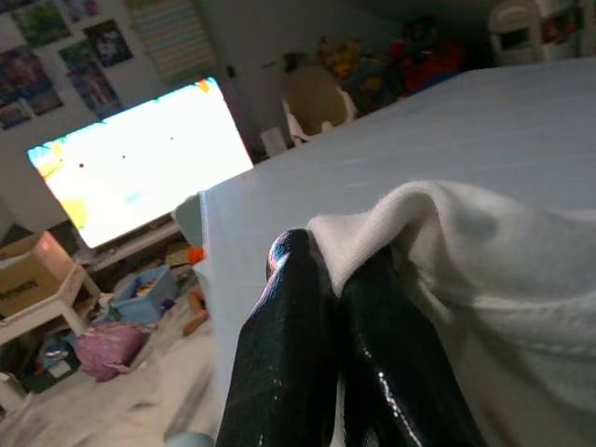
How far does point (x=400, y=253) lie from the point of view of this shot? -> around 7.8 cm
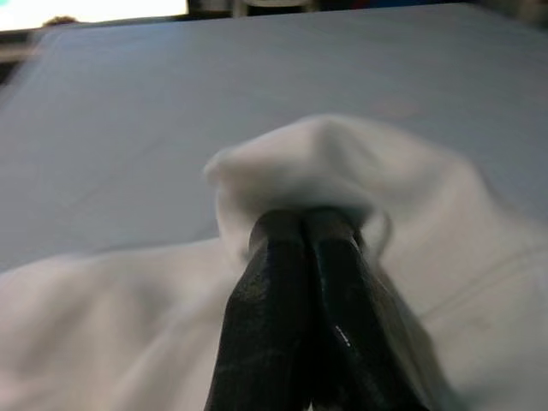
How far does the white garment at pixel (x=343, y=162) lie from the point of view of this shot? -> around 9.2 cm
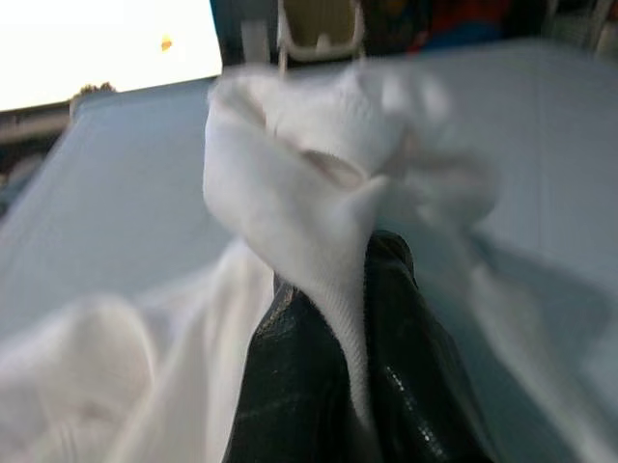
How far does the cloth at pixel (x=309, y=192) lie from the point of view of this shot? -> around 7.9 cm
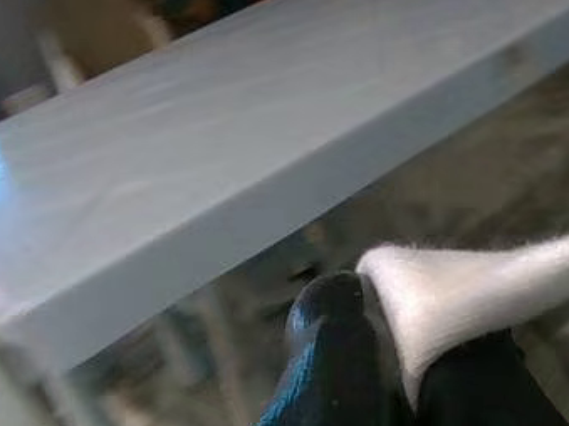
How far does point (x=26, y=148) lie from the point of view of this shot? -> around 78.4 cm
